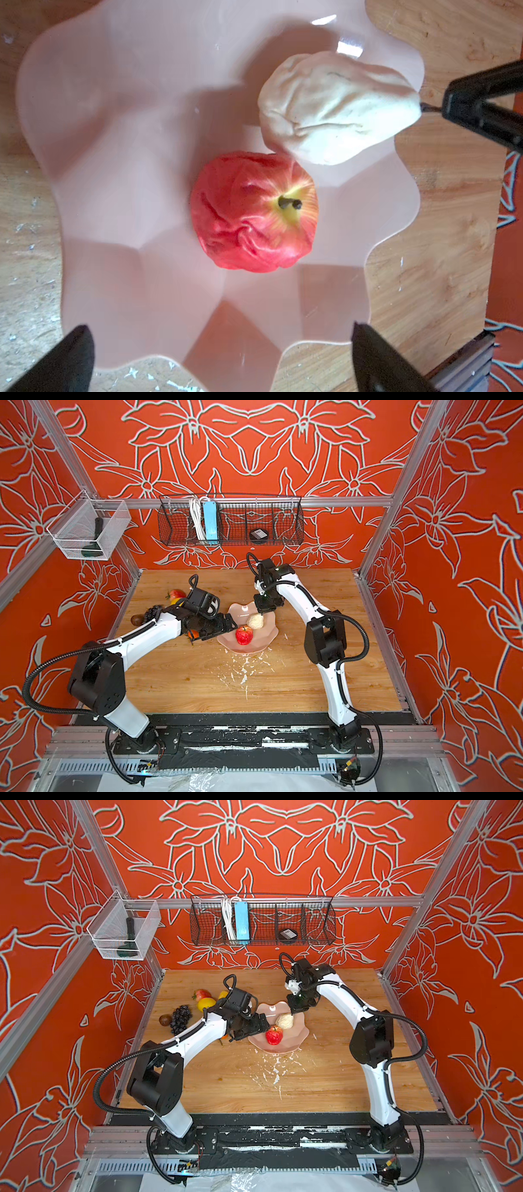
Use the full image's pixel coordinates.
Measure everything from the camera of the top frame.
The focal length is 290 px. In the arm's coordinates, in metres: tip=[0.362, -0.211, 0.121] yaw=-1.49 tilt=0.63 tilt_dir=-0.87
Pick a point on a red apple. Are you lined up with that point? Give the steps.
Red apple: pixel (251, 213)
Going straight down, the gripper lands at: (146, 256)
Gap right in the image ≈ 0.040 m
Gap up in the image ≈ 0.027 m
Image right, in the arm's axes = (cos(yaw), sin(yaw)) = (cos(-1.49), sin(-1.49)) = (0.081, -0.997)
Image up, in the arm's axes = (-sin(yaw), cos(yaw)) = (0.997, 0.081)
Move = gap right × image right + gap up × image up = 0.040 × (0.081, -0.997) + 0.027 × (0.997, 0.081) = (0.030, -0.038) m
Target = tip + move = (0.362, -0.211) + (0.030, -0.038) = (0.392, -0.249) m
Distance to move = √(0.030² + (-0.038)²) = 0.048 m
Lined up (within 0.02 m)? 0.048 ≥ 0.02, so no
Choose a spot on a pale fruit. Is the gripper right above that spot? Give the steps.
Pale fruit: pixel (333, 106)
Going straight down, the gripper lands at: (146, 256)
Gap right in the image ≈ 0.090 m
Gap up in the image ≈ 0.077 m
Image right, in the arm's axes = (cos(yaw), sin(yaw)) = (cos(-1.49), sin(-1.49)) = (0.081, -0.997)
Image up, in the arm's axes = (-sin(yaw), cos(yaw)) = (0.997, 0.081)
Move = gap right × image right + gap up × image up = 0.090 × (0.081, -0.997) + 0.077 × (0.997, 0.081) = (0.084, -0.083) m
Target = tip + move = (0.362, -0.211) + (0.084, -0.083) = (0.446, -0.294) m
Distance to move = √(0.084² + (-0.083)²) = 0.118 m
Lined up (within 0.02 m)? 0.118 ≥ 0.02, so no
